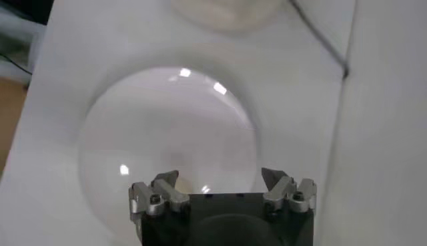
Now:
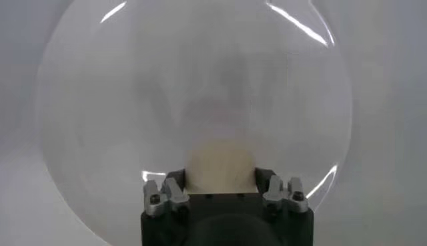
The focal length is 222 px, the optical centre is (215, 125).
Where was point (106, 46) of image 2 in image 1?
[129, 103]
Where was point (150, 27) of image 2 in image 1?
[158, 98]
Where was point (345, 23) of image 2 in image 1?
[272, 127]
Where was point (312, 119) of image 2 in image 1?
[237, 178]
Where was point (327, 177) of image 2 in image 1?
hidden
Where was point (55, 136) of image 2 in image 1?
[80, 146]
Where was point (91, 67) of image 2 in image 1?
[116, 113]
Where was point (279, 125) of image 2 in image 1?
[217, 176]
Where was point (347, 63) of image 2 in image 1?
[268, 151]
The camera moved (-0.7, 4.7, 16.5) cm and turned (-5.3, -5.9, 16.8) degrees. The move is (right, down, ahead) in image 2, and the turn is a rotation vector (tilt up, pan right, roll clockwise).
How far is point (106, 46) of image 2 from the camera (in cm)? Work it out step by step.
In image 1: (129, 103)
Lens distortion: small
Without the rotation = (129, 103) rotated by (5.3, 5.9, -16.8) degrees = (148, 105)
Parallax in y = 105 - 46 = 59 px
Pixels from centre = 105 - 125 = -20 px
Depth = (focal length · move down - pixels from centre · move ahead) / parallax = (222 · 4.7 - (-20) · 16.5) / 59 = (1043.4 - (-330)) / 59 = 1373.4 / 59 = 23.3 cm
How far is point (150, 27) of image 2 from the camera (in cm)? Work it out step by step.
In image 1: (158, 98)
Lens distortion: small
Without the rotation = (158, 98) rotated by (5.3, 5.9, -16.8) degrees = (173, 92)
Parallax in y = 92 - 27 = 65 px
Pixels from centre = 92 - 125 = -33 px
Depth = (focal length · move down - pixels from centre · move ahead) / parallax = (222 · 4.7 - (-33) · 16.5) / 65 = (1043.4 - (-544.5)) / 65 = 1587.9 / 65 = 24.4 cm
